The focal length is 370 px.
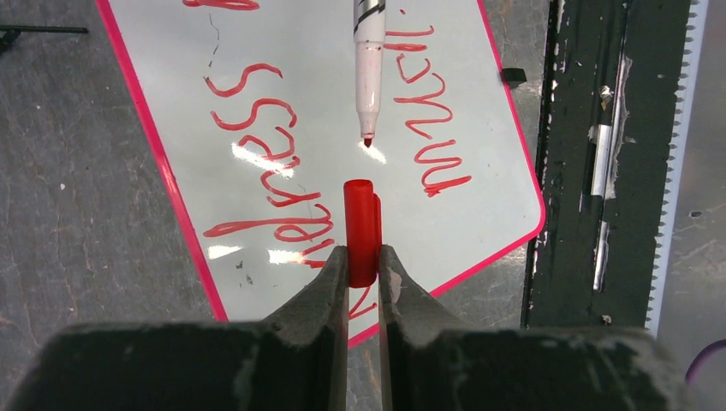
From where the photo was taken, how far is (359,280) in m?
0.14

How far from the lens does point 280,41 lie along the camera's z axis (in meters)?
0.24

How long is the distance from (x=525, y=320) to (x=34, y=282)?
606 millimetres

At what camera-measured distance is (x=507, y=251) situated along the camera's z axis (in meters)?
0.32

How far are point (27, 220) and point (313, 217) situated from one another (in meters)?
0.46

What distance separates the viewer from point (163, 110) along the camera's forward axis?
0.20 m

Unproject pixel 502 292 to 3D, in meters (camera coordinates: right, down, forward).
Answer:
(0.143, 0.092, 0.395)

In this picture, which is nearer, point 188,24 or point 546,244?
point 188,24

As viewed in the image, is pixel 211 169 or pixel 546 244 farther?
pixel 546 244

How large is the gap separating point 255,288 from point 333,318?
0.14 meters

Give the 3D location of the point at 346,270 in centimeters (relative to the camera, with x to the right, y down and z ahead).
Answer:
(-0.7, 2.1, 12.2)

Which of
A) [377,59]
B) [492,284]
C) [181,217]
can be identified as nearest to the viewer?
[377,59]

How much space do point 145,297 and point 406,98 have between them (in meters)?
0.40

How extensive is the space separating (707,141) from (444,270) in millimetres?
294

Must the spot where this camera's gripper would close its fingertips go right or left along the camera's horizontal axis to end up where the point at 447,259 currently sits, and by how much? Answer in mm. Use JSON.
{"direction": "right", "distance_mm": 63}

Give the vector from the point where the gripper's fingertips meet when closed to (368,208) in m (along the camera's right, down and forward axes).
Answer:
(0.002, -0.018, -0.014)

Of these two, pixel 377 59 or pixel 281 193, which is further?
pixel 281 193

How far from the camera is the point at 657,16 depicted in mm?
342

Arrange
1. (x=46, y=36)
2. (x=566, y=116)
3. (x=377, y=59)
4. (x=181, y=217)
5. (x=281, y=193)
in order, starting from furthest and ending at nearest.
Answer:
1. (x=46, y=36)
2. (x=566, y=116)
3. (x=281, y=193)
4. (x=181, y=217)
5. (x=377, y=59)

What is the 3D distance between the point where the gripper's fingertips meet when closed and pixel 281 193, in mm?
98

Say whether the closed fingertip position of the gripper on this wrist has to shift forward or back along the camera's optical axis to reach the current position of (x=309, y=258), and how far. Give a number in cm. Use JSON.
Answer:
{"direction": "forward", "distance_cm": 8.3}

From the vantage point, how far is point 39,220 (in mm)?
461

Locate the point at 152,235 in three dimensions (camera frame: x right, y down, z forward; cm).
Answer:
(-26.0, 3.5, 44.2)

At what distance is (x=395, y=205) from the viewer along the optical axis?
269mm

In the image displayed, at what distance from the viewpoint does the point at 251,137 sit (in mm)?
222

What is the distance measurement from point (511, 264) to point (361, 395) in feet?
0.75

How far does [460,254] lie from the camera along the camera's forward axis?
0.29m
